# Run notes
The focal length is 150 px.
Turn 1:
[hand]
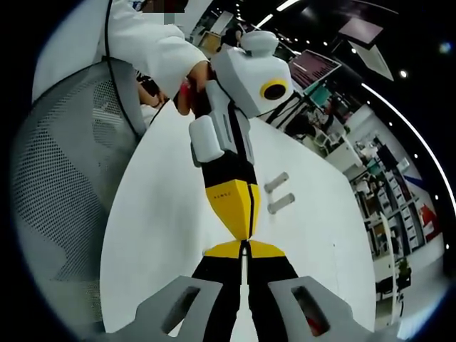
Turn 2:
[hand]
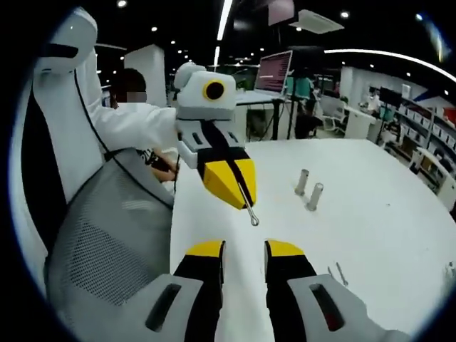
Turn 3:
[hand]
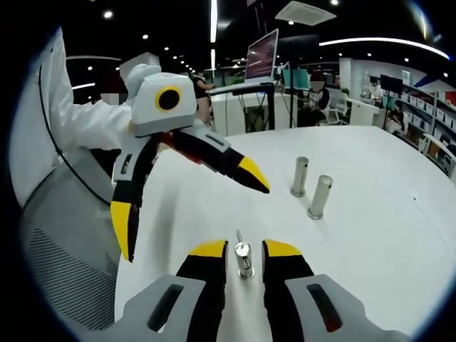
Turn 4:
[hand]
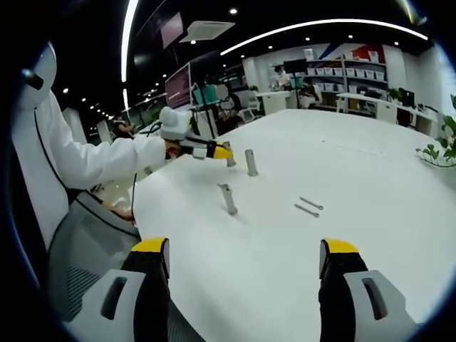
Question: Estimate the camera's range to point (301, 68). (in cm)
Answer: 284.8 cm

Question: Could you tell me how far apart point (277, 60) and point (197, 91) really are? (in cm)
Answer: 462.8 cm

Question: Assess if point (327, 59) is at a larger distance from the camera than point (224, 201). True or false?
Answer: True

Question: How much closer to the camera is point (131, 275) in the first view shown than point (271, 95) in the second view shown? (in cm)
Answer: 52.8 cm

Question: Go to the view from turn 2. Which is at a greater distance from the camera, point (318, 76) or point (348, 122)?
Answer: Point (318, 76)

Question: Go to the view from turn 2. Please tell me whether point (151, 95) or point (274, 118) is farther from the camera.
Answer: Point (151, 95)

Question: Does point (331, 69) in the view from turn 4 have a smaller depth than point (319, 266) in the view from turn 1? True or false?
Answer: False

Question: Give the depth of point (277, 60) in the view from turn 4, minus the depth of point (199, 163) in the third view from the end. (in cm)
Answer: 424.5 cm

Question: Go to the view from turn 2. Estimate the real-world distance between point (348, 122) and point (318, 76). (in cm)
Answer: 294.5 cm

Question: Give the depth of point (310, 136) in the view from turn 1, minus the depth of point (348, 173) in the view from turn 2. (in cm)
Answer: 178.5 cm

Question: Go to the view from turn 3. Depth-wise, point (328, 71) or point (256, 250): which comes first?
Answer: Point (256, 250)

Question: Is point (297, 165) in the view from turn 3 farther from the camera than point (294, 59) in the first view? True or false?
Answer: False

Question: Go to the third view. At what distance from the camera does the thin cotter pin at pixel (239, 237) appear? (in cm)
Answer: 18.6 cm

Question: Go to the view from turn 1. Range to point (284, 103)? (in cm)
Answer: 76.0 cm

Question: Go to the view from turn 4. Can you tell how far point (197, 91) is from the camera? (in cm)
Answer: 177.5 cm

